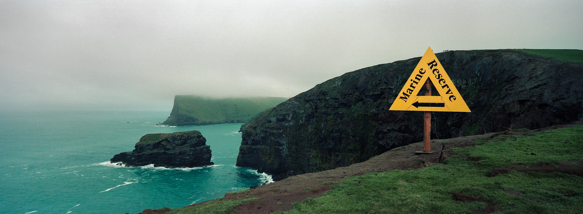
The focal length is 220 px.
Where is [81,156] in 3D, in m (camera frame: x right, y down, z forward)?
(-75.61, 17.90, 77.96)

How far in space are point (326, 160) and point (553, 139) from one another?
4497 centimetres

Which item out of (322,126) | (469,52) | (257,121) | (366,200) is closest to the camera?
(366,200)

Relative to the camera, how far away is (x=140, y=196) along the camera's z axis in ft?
149

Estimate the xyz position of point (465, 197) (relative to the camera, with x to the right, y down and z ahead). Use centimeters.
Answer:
(613, 320, 791)

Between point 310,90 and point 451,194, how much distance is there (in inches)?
2507

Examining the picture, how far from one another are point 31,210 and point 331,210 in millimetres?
58314

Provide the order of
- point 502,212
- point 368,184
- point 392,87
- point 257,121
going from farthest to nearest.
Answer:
point 257,121 > point 392,87 > point 368,184 > point 502,212

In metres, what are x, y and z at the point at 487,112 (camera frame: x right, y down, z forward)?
(28.57, 0.88, 32.93)

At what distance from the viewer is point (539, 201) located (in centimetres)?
697

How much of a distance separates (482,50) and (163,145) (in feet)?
276

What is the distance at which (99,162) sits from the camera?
70.9 m

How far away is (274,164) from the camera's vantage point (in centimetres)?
6797

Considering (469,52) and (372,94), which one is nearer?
(469,52)

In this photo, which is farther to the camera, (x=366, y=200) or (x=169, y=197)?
(x=169, y=197)

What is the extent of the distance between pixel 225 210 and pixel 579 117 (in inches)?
1183

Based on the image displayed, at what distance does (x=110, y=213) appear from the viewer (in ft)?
123

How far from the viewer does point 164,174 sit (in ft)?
202

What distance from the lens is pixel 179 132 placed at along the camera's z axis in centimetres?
7126

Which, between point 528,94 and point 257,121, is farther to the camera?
point 257,121

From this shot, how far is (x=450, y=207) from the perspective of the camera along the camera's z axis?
7.38m

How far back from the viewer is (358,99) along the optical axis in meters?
56.5

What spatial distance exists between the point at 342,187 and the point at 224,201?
639 cm
